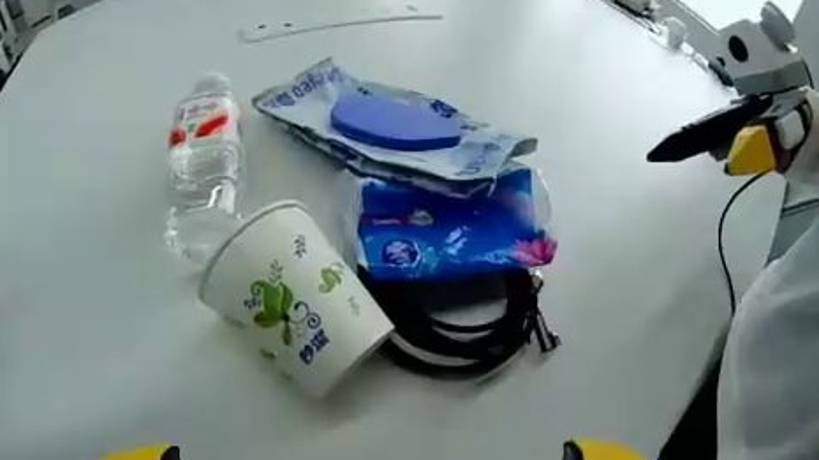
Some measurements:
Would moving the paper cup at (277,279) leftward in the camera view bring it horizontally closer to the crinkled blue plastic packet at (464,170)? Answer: No.
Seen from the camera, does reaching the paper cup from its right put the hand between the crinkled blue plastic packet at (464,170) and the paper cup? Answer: Yes.
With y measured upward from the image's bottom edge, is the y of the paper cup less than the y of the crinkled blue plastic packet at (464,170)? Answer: Yes.
